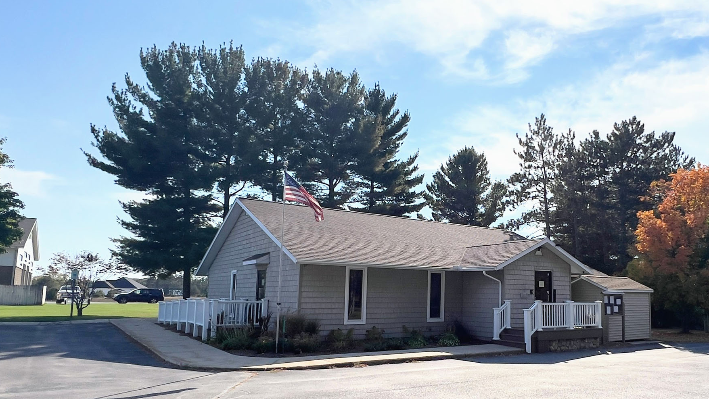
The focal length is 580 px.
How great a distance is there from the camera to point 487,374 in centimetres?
1292

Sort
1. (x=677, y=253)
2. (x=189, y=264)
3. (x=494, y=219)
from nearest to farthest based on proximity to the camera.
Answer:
1. (x=677, y=253)
2. (x=189, y=264)
3. (x=494, y=219)

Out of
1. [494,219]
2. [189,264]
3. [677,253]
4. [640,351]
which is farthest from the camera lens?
[494,219]

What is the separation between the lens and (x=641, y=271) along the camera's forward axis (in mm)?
28040

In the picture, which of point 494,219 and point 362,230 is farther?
point 494,219

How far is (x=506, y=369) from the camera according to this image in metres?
14.0

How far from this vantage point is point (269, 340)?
637 inches

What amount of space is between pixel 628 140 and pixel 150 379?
37.0 m

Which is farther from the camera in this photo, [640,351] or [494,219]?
[494,219]

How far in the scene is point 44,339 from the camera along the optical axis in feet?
61.5

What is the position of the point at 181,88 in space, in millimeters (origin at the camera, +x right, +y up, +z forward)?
(-11231, 7189, 37247)

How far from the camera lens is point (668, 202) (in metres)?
27.9

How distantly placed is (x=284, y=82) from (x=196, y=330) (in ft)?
82.9

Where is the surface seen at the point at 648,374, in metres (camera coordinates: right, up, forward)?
(6.76, -4.04, 13.57)

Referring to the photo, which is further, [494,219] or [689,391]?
[494,219]

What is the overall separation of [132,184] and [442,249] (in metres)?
22.8

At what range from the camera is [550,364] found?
15.5m

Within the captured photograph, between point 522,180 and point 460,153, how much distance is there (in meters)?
6.46

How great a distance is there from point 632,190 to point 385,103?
714 inches

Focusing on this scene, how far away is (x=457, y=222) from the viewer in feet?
154

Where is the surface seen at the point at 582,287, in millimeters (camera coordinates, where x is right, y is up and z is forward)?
(8908, -3465, 23023)

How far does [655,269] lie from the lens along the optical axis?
89.3 ft

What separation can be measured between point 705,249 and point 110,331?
26421 mm
